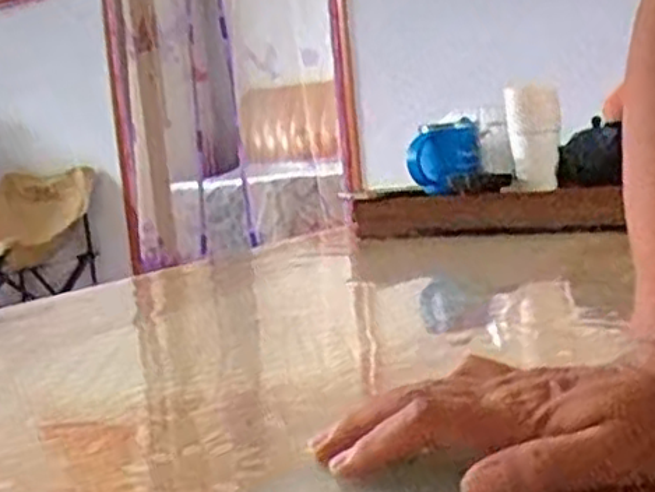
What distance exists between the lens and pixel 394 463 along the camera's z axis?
35.1cm

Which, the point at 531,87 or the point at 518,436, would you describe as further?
the point at 531,87

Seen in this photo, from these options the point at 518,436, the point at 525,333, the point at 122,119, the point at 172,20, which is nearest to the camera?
the point at 518,436

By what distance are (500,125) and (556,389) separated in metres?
1.03

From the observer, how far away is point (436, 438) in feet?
1.15

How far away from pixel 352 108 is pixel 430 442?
2.03 metres

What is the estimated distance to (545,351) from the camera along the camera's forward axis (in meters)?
1.15

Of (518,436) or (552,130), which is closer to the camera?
(518,436)

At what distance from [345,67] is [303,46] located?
0.482 ft

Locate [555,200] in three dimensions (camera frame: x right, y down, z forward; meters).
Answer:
(0.318, -0.063, 1.209)

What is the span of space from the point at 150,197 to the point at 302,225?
541mm

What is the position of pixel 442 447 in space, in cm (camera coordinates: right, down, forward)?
(4.6, 8.1, 34.6)

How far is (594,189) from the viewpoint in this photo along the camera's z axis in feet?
3.92

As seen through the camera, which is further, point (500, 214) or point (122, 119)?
point (122, 119)

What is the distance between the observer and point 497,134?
133.3 centimetres

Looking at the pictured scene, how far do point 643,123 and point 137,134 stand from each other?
2.32 meters

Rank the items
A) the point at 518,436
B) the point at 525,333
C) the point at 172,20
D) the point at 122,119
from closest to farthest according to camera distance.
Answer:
the point at 518,436
the point at 525,333
the point at 122,119
the point at 172,20

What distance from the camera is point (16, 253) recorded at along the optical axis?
9.152ft

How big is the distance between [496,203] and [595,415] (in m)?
0.95

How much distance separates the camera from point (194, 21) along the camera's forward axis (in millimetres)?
2809

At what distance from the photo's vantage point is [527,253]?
120.5cm

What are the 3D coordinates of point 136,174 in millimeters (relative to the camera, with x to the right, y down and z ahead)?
(-590, -222, 2663)

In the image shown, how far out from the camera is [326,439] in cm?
38.8
